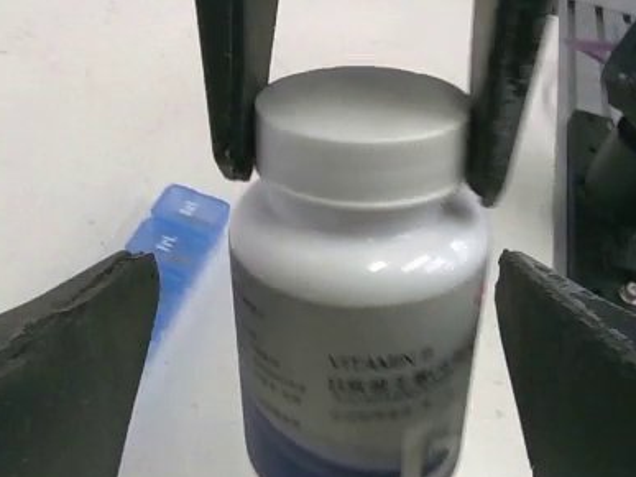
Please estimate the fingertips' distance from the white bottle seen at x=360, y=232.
About 4.7 centimeters

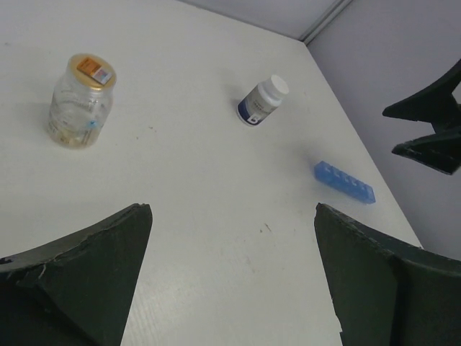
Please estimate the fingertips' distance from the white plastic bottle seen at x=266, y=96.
About 33.7 centimeters

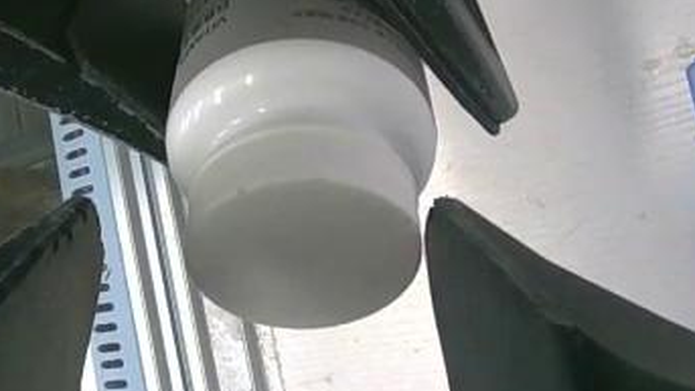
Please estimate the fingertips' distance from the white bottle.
About 3.0 centimeters

